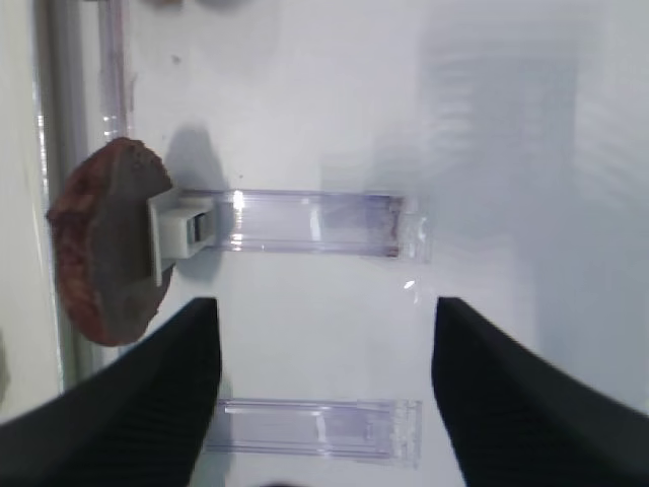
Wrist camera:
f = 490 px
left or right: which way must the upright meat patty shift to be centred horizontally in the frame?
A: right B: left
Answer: A
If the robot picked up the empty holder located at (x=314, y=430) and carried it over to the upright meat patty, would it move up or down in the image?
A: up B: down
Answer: A
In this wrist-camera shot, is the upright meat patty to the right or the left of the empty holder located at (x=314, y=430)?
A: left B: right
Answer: A
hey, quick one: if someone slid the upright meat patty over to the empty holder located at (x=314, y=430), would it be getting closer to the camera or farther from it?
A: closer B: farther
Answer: B
